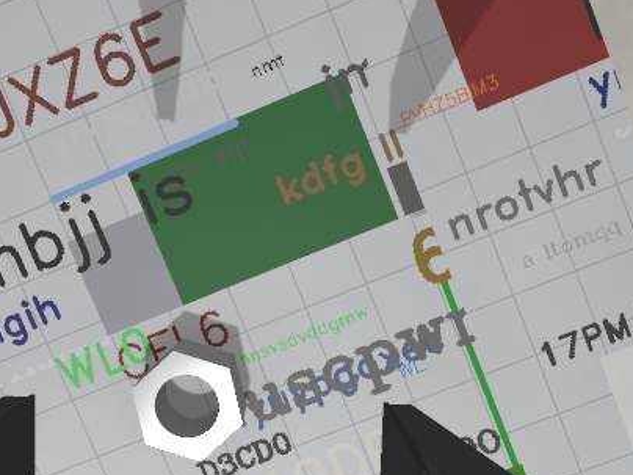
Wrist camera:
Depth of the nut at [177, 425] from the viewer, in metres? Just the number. 0.247
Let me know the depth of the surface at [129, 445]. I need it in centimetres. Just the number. 25.9
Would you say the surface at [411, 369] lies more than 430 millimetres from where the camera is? No
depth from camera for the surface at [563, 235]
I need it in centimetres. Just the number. 25.7
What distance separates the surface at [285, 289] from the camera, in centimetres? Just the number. 25.6
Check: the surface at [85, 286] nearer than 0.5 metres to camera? Yes
